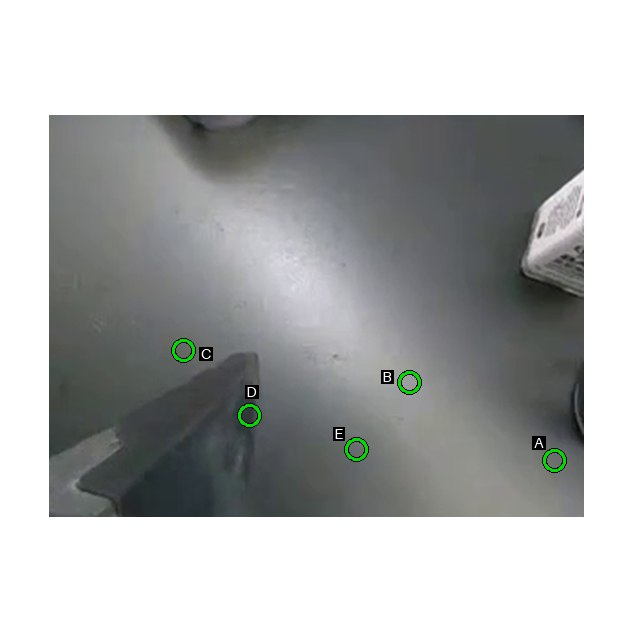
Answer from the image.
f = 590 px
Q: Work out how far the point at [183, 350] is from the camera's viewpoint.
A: 0.295 m.
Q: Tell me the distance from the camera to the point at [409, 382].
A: 0.293 m.
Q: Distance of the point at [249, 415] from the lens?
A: 0.107 m.
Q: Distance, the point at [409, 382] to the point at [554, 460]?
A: 0.081 m.
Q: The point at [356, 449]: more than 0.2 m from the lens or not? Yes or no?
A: Yes.
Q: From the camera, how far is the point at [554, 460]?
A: 0.286 m.
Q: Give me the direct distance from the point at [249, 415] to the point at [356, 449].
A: 0.188 m.
